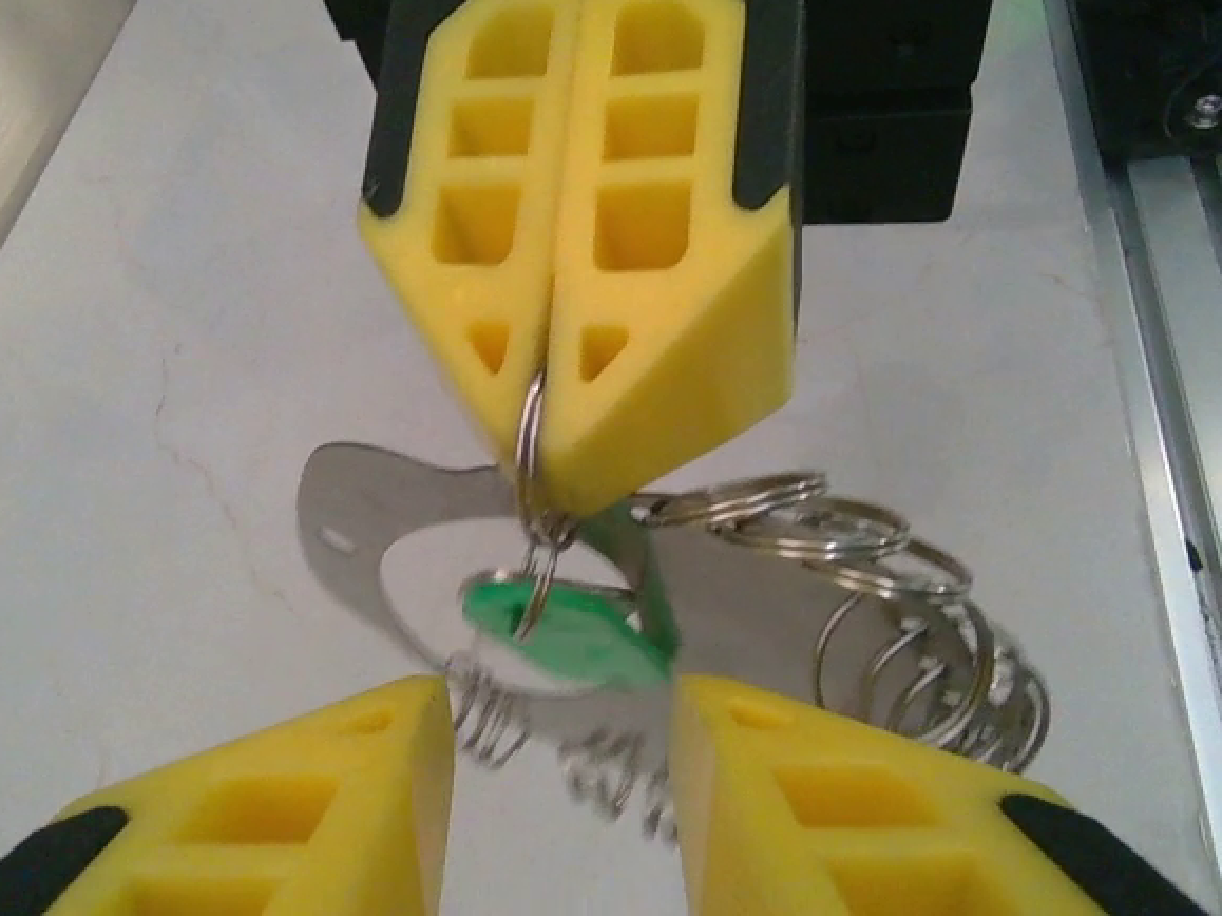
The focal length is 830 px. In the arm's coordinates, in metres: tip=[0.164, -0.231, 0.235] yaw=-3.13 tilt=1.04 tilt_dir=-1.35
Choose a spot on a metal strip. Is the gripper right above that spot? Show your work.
Metal strip: at (1153, 326)
Going straight down, the gripper lands at: (797, 845)
Gap right in the picture ~ 0.158 m
Gap up in the picture ~ 0.169 m
Picture right, in the arm's axes = (cos(yaw), sin(yaw)) = (cos(-3.13), sin(-3.13)) = (-1.000, -0.012)
Picture up, in the arm's axes = (-sin(yaw), cos(yaw)) = (0.012, -1.000)
Move = gap right * picture right + gap up * picture up = 0.158 * (-1.000, -0.012) + 0.169 * (0.012, -1.000) = (-0.156, -0.171) m
Target = tip + move = (0.164, -0.231) + (-0.156, -0.171) = (0.008, -0.402) m
Distance to move = sqrt((-0.156)**2 + (-0.171)**2) = 0.231 m
Lined up (within 0.02 m)? 0.231 >= 0.02, so no
